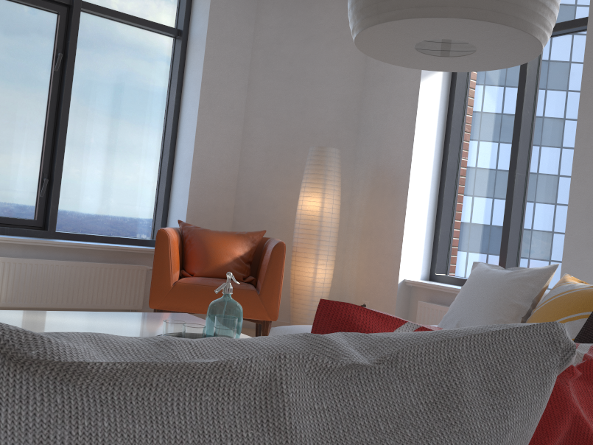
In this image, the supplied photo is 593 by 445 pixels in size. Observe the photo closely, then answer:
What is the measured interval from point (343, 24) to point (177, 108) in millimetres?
1590

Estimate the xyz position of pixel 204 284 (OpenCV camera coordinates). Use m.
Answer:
(-0.62, 0.42, 4.35)

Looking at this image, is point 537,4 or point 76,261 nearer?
point 537,4

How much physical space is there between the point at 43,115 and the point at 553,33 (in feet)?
12.6

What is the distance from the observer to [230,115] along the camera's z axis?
557 cm

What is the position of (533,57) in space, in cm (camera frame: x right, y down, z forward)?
(69, -48, 194)

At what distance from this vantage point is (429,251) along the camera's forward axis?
5.18 meters

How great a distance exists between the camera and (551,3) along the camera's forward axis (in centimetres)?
175

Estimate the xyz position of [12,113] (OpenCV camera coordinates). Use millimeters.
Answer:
(-2177, -840, 4955)

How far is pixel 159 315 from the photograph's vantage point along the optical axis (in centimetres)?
284

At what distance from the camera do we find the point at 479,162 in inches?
200

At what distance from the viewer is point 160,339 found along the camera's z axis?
389 mm

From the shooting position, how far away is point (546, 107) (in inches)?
183

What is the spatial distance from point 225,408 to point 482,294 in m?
2.78

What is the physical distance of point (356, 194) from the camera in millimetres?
5461

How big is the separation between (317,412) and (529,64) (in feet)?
15.7

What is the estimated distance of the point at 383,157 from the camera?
5.25 m

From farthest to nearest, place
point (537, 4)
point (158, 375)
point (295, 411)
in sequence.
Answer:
point (537, 4)
point (295, 411)
point (158, 375)

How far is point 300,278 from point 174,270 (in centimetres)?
109

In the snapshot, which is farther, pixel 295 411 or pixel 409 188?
pixel 409 188

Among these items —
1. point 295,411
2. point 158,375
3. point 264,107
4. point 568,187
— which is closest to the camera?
point 158,375

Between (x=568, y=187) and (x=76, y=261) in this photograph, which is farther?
(x=76, y=261)

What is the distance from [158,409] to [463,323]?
9.23ft
